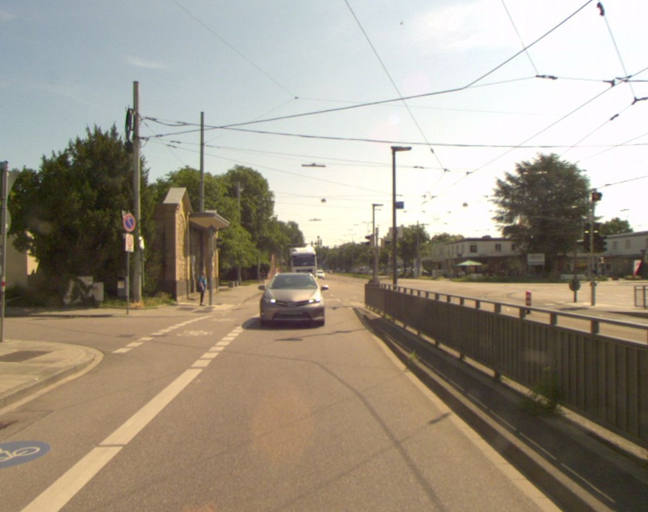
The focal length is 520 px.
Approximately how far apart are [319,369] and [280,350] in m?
2.19

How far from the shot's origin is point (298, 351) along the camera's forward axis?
10.4 metres

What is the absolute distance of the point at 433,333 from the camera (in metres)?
9.47

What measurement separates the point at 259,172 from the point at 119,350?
53.1 meters

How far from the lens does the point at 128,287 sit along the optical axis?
20088mm

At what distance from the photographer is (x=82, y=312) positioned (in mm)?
18273

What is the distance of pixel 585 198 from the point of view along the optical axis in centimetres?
7196

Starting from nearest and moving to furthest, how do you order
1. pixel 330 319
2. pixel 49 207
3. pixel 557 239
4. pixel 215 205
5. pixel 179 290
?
pixel 330 319 < pixel 49 207 < pixel 179 290 < pixel 215 205 < pixel 557 239

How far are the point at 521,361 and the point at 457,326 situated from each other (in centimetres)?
239

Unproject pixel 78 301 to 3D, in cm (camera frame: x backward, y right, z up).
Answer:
(-1840, -903, -168)

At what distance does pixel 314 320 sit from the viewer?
1329 cm

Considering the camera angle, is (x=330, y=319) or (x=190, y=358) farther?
(x=330, y=319)

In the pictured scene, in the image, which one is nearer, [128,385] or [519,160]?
[128,385]

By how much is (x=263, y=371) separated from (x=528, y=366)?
14.0 feet

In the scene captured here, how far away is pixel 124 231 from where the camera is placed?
1945 centimetres

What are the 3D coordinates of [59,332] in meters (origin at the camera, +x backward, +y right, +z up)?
(-13.10, -6.96, -2.00)

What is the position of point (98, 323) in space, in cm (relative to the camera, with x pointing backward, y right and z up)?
(-1543, -698, -208)

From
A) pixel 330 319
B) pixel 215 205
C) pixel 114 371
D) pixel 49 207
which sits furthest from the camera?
pixel 215 205

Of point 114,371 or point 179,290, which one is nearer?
point 114,371

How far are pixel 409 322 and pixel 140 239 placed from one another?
12.1m

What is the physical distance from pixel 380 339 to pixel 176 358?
4591 mm

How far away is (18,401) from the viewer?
6.36 meters

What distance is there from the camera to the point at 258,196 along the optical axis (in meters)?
61.3
